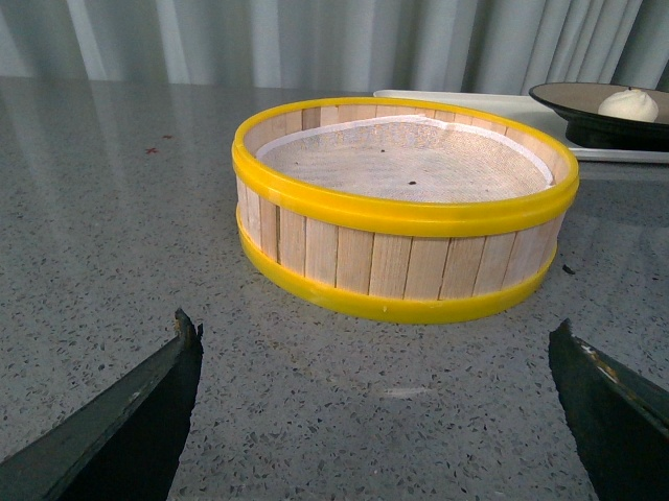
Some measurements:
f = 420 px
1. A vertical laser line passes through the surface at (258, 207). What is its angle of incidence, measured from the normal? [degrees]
87
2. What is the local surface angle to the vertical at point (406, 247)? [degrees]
2
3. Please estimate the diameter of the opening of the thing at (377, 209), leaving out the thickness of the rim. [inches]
8.5
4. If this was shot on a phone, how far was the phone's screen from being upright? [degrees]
32
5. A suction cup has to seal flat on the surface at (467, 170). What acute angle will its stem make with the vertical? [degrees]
6
